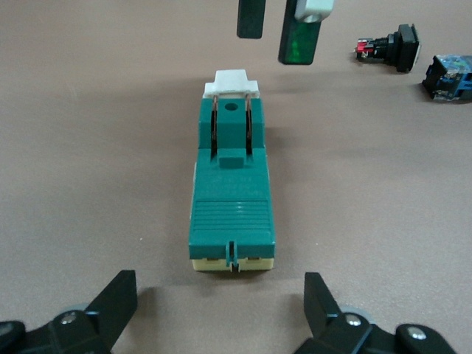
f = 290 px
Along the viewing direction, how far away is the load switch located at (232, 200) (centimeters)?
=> About 15.6 cm from the camera.
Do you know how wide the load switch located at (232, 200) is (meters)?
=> About 0.044 m across.
